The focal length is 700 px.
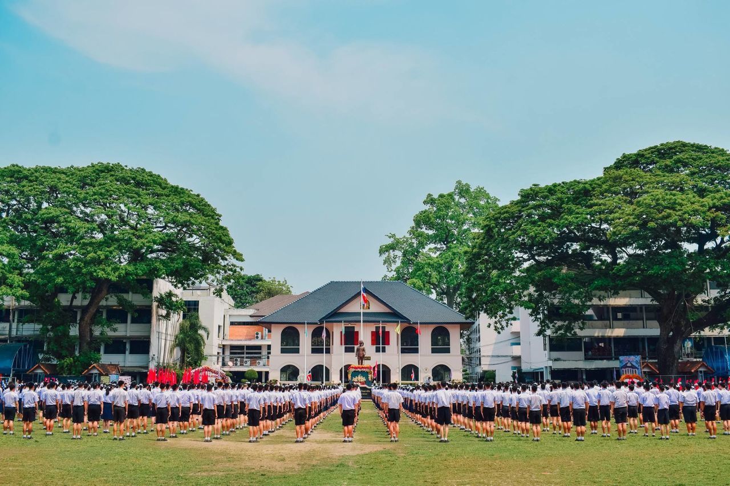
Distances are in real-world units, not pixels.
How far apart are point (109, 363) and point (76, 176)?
1392cm

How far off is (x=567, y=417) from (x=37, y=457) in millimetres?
13752

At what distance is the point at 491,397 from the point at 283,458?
287 inches

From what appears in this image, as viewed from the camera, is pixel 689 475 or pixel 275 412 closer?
pixel 689 475

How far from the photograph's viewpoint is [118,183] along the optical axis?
43656 millimetres

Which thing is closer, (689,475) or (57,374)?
(689,475)

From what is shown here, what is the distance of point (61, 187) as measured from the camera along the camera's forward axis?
1646 inches

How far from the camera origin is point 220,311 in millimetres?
61938

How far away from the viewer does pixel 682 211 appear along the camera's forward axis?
34.0 m

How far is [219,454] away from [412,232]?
4708 centimetres

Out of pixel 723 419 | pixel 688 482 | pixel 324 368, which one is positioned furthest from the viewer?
pixel 324 368

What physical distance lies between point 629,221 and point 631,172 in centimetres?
479

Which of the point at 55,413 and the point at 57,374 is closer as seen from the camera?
the point at 55,413

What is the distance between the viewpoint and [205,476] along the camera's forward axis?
493 inches

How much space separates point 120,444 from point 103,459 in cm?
313

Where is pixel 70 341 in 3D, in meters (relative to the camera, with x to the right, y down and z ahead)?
(-18.70, 6.26, 44.22)

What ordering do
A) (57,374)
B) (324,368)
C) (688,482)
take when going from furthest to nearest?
(324,368) > (57,374) > (688,482)

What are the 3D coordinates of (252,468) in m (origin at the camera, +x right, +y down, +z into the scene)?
(-2.18, 4.40, 13.56)

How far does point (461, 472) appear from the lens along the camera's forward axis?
13156 mm

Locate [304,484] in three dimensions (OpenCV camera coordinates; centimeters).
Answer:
(-102, 407, 1176)

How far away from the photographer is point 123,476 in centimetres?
1252

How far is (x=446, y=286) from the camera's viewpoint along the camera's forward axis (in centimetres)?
6112

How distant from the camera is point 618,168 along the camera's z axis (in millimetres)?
41281
